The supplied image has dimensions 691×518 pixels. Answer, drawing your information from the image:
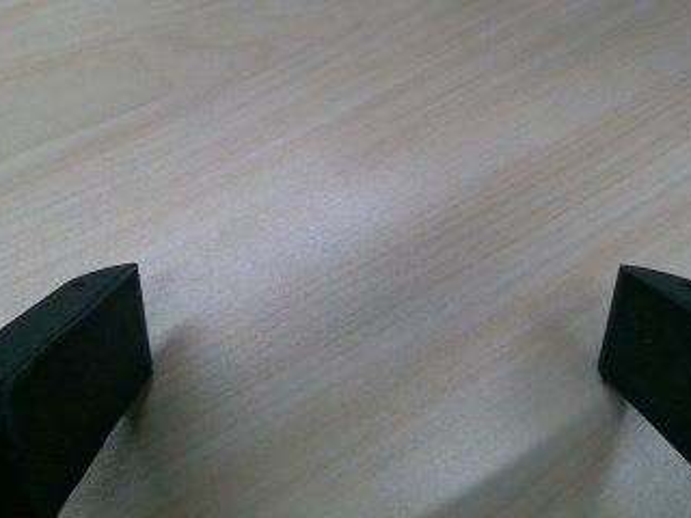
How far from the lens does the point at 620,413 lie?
0.14 metres

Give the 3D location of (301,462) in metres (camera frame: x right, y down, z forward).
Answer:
(-0.012, 0.055, 0.126)

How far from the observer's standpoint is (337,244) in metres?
0.16

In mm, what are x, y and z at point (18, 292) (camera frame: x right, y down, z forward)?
(-104, 11, 145)

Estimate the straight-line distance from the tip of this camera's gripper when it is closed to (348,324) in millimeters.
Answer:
34

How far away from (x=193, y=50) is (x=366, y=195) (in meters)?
0.10

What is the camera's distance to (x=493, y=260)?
15.7cm

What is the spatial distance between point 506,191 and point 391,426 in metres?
0.09

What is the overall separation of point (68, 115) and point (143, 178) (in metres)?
0.05

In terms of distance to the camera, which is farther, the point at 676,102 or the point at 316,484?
the point at 676,102

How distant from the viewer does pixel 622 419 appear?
134mm

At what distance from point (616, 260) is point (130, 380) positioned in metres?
0.15

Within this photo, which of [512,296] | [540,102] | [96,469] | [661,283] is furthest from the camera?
[540,102]

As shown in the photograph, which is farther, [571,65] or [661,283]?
[571,65]

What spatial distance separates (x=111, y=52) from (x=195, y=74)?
0.04m

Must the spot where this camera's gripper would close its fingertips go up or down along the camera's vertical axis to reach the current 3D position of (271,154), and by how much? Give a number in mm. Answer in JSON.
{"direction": "up", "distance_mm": 46}

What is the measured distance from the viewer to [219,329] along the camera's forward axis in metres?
0.14

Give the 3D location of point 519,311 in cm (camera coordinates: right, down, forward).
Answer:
(5.4, 1.7, 14.9)

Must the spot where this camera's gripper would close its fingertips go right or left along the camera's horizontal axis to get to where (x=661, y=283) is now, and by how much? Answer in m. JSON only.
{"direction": "right", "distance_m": 0.054}

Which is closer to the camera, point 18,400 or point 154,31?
point 18,400

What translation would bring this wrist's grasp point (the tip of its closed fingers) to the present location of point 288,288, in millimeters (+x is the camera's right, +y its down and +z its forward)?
(-25, 2, 36)

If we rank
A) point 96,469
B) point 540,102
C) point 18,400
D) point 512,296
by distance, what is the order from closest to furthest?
point 18,400
point 96,469
point 512,296
point 540,102

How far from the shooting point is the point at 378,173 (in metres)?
0.17

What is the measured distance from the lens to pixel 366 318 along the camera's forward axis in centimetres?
14.6

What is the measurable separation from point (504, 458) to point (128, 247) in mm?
132

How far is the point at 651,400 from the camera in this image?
9.2 cm

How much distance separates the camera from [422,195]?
0.17 metres
